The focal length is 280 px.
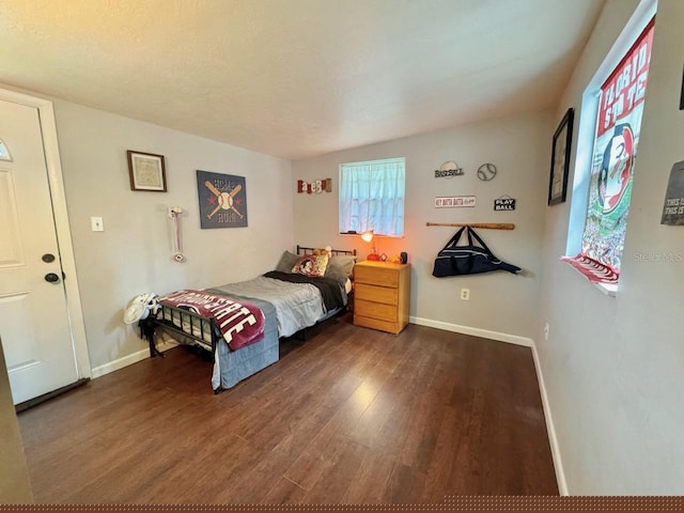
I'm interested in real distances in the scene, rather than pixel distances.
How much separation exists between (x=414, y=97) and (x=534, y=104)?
1105 millimetres

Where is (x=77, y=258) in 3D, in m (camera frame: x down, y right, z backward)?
(0.01, -1.97, -2.05)

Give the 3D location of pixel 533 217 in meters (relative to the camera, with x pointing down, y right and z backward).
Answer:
(-0.36, 1.78, -2.56)

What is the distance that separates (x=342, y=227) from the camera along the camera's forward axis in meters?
3.63

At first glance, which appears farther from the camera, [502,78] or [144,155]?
[144,155]

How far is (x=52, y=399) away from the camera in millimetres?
1923

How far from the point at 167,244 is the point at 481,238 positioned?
10.1 feet

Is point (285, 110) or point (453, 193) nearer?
point (285, 110)

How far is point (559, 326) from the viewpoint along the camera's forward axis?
5.57 feet

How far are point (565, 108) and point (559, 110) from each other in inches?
12.5

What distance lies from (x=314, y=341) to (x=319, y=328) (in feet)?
1.06

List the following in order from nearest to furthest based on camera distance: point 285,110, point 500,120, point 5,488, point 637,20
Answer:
point 5,488 → point 637,20 → point 285,110 → point 500,120

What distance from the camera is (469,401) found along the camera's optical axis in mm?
1906

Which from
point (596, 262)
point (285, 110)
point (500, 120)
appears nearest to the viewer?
point (596, 262)

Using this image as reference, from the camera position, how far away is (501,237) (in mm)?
2717

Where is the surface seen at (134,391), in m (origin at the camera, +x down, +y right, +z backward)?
(0.99, -1.52, -2.02)

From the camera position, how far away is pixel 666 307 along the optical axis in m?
0.63

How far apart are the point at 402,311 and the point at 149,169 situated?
110 inches

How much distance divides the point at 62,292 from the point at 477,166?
3.65m

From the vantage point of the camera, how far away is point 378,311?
10.0 ft

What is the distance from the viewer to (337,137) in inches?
115

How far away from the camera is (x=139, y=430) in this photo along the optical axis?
1.66m

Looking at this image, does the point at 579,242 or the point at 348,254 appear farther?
the point at 348,254
